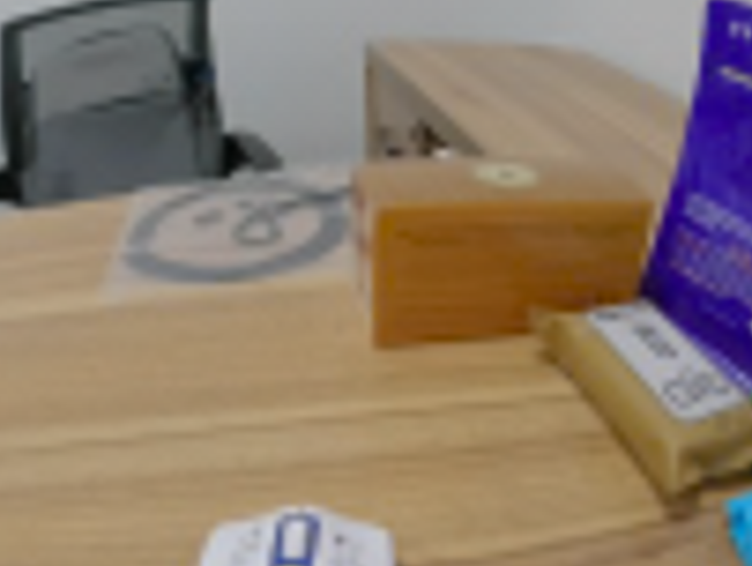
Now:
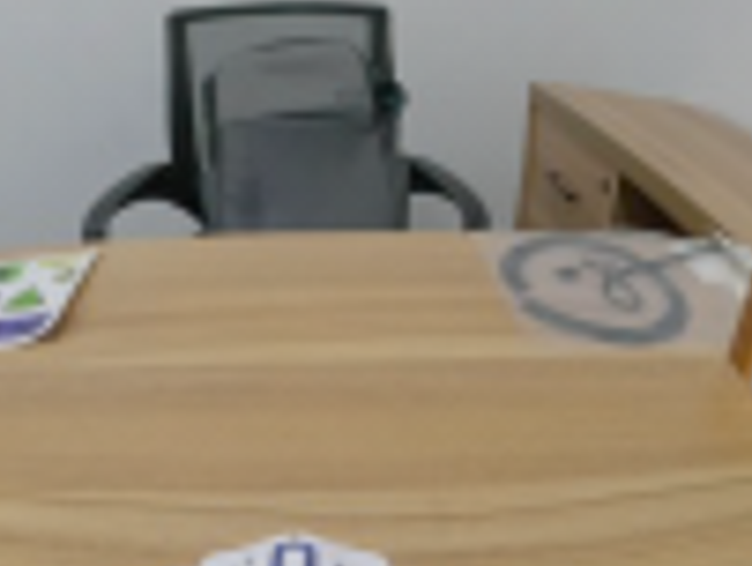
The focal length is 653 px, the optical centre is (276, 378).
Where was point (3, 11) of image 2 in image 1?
out of view
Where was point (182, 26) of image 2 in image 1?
[13, 33]
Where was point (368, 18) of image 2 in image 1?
[190, 0]
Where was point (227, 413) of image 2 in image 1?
out of view
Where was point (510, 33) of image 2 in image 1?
out of view
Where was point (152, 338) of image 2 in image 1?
out of view
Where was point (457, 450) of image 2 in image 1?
out of view
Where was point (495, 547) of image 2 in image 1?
out of view
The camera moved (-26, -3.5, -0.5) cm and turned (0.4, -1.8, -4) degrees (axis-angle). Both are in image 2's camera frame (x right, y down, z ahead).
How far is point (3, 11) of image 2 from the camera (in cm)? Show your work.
Match in image 1: out of view, so can't triangulate
Depth ≈ 139.2 cm
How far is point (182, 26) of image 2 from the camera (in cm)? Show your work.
Match in image 1: (13, 33)
Lens distortion: too large to triangulate
Depth ≈ 111.1 cm
